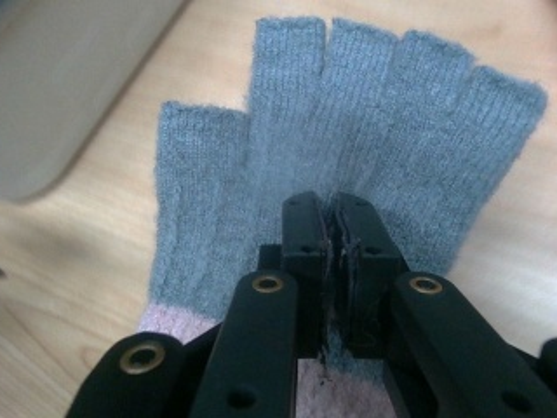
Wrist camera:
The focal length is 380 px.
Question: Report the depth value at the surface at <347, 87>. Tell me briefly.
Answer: I'd say 10.9 cm.

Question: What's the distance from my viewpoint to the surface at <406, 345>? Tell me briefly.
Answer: Somewhere near 6.7 cm.

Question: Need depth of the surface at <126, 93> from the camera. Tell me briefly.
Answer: That's 22.2 cm.

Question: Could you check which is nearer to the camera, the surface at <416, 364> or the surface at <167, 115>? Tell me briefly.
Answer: It's the surface at <416, 364>.

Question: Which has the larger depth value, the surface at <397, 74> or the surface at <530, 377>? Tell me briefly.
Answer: The surface at <397, 74> is the farther one.

